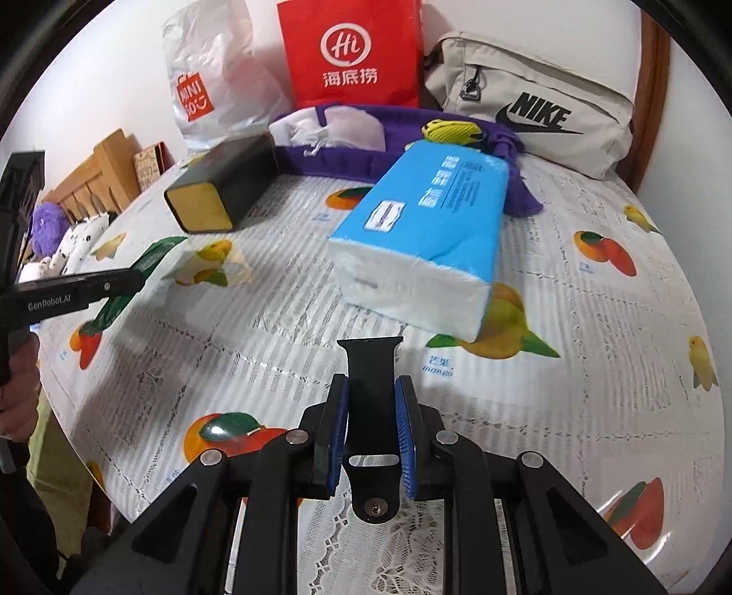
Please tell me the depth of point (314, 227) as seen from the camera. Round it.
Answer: I'd estimate 24 cm.
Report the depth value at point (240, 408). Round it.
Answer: Point (240, 408) sits about 15 cm away.
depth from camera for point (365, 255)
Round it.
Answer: Roughly 14 cm from the viewpoint.
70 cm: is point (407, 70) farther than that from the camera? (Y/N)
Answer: N
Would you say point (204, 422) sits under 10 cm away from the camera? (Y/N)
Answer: N
